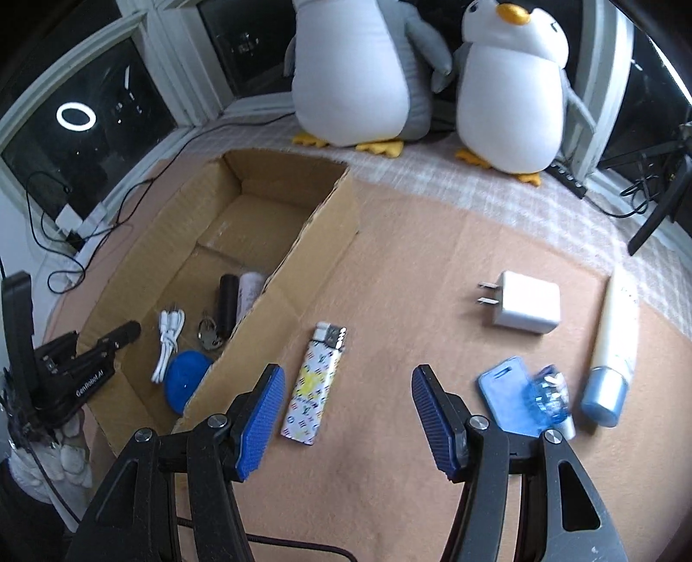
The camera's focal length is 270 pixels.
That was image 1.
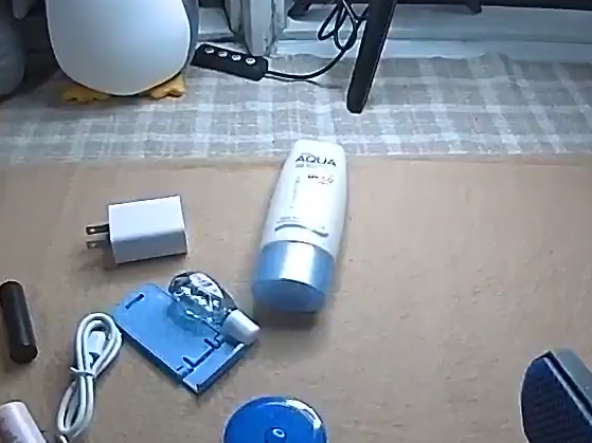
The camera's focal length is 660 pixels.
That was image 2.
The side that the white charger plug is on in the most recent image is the left.
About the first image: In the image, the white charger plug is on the right.
